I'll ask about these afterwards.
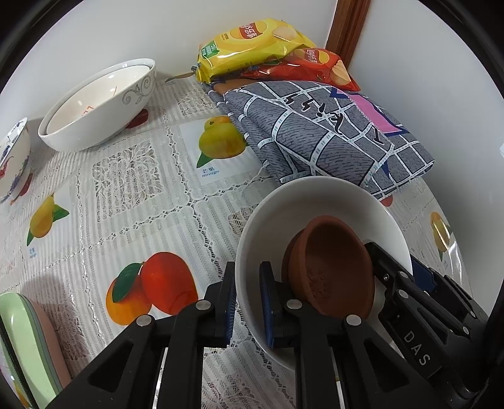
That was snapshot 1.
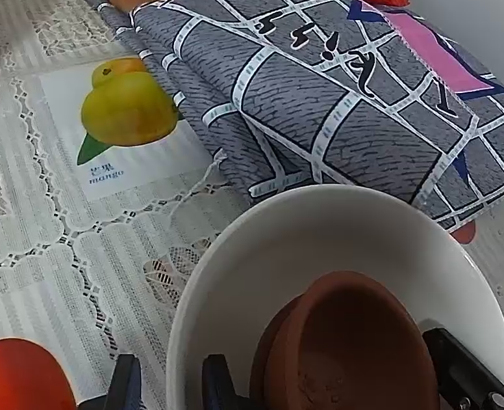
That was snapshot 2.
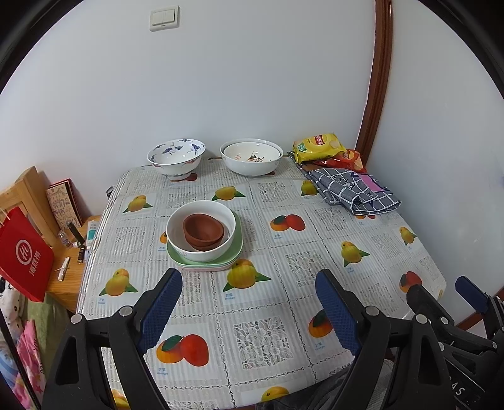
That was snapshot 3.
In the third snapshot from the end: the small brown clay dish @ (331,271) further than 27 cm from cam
no
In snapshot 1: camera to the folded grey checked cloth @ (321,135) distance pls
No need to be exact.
approximately 13 cm
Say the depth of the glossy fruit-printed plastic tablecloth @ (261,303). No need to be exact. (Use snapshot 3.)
approximately 30 cm
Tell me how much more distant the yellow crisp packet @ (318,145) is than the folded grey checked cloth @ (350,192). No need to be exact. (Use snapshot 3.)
approximately 16 cm
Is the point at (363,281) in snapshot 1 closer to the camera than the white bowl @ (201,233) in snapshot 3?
yes
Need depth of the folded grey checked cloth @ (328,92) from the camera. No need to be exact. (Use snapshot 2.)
approximately 15 cm
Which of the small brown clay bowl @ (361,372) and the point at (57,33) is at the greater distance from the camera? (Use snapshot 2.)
the point at (57,33)
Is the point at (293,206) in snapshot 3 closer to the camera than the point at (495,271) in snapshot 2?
no
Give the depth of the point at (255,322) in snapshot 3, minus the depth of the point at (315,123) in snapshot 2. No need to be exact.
13 cm
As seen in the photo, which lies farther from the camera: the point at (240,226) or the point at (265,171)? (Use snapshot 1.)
the point at (265,171)
